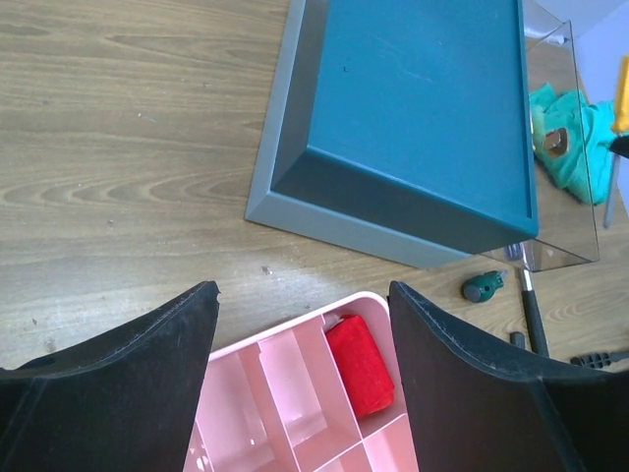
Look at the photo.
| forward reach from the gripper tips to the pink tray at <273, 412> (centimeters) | 1.3 |
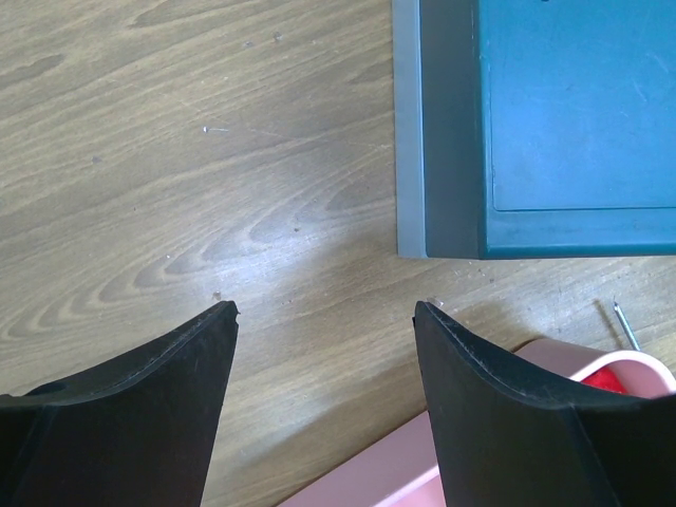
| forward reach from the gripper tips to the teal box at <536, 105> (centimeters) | 4.0 |
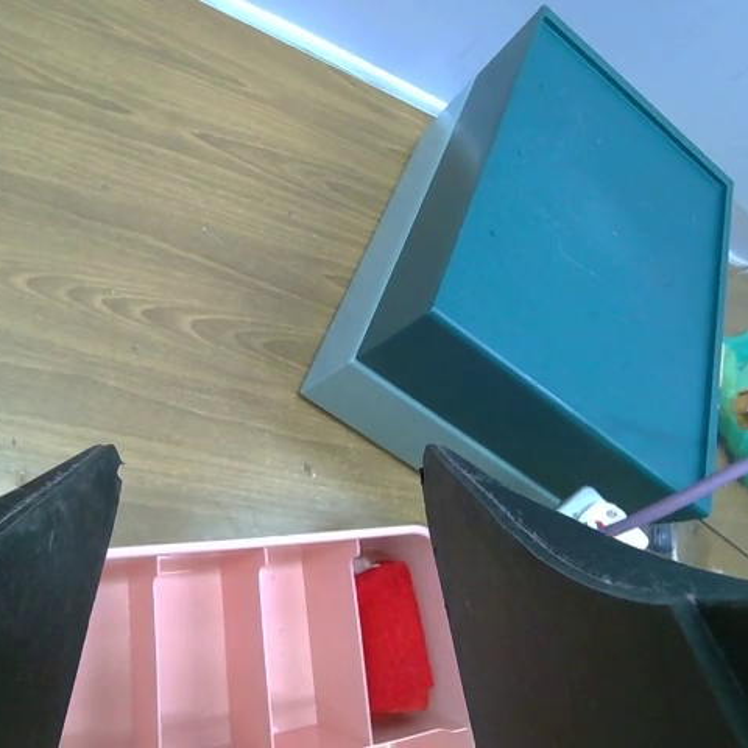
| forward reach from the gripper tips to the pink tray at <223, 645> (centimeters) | 3.7 |
